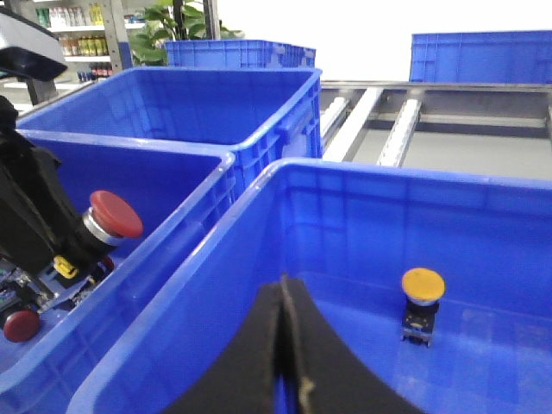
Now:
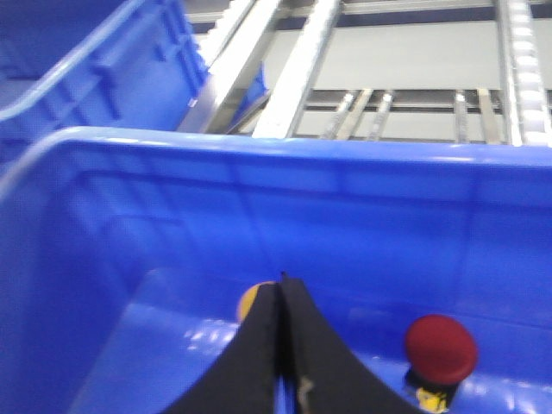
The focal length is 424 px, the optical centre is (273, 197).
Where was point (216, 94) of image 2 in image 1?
hidden
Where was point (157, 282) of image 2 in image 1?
[306, 282]
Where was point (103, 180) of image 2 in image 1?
[301, 194]
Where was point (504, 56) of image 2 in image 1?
out of view
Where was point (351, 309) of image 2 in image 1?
[465, 311]
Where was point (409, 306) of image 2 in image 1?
[511, 312]
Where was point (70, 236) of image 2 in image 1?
[274, 228]
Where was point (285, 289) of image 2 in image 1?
on the gripper
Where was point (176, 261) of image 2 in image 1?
[324, 267]
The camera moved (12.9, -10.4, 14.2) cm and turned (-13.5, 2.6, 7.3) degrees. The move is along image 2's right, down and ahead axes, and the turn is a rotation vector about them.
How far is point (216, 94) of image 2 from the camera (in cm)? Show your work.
Match in image 1: hidden, so can't triangulate
Depth by eye ≈ 58.6 cm
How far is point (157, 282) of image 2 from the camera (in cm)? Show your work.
Match in image 1: (306, 282)
Lens distortion: small
Corrected for the turn = (306, 282) rotated by (13.5, -2.6, -7.3) degrees = (290, 178)
Parallax in x = 290 − 157 = 133 px
Pixels from centre = 290 − 273 = 17 px
Depth = (focal length × move right − pixels from centre × move ahead) ÷ parallax = (424 × 12.9 − 17 × 14.2) ÷ 133 = (5469.6 − 241.4) ÷ 133 = 5228.2 ÷ 133 = 39.3 cm
